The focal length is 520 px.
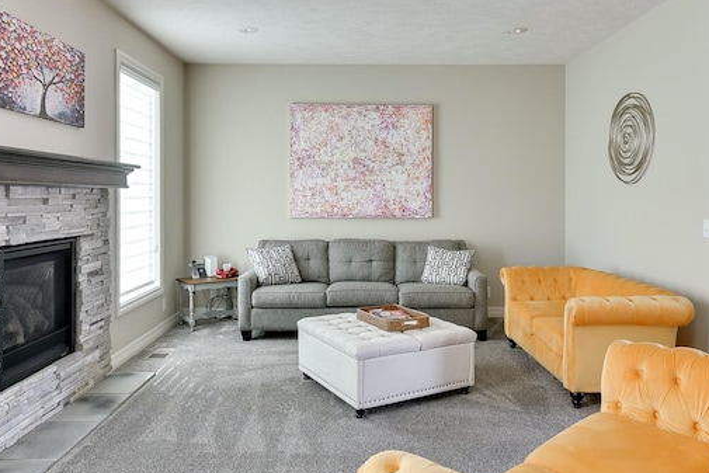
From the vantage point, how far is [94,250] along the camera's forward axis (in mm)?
3679

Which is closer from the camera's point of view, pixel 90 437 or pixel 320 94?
pixel 90 437

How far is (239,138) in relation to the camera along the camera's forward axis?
18.7 ft

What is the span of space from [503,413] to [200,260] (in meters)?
3.77

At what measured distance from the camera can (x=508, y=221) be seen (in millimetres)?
5732

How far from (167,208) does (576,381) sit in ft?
13.2

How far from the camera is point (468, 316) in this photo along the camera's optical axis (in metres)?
4.85

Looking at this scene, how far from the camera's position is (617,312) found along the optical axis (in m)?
3.16

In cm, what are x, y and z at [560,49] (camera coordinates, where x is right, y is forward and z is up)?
(206, 503, 186)

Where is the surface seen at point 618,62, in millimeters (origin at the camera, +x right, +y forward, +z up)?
(2346, 4471, 1548)

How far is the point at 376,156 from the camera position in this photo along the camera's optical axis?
5628mm

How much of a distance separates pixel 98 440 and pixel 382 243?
10.7 ft

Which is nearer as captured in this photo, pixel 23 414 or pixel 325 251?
pixel 23 414

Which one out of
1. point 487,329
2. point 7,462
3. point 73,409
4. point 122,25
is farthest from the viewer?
point 487,329

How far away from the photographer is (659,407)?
6.45 ft

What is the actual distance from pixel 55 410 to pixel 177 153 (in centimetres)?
299

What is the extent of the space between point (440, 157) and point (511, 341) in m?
2.15

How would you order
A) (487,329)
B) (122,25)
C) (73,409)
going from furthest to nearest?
(487,329) → (122,25) → (73,409)

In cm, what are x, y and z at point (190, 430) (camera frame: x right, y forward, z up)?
(-93, 299, -110)

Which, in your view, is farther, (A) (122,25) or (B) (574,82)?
(B) (574,82)

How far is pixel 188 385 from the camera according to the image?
12.2ft

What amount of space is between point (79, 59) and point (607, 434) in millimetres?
3737

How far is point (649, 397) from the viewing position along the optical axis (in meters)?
2.00
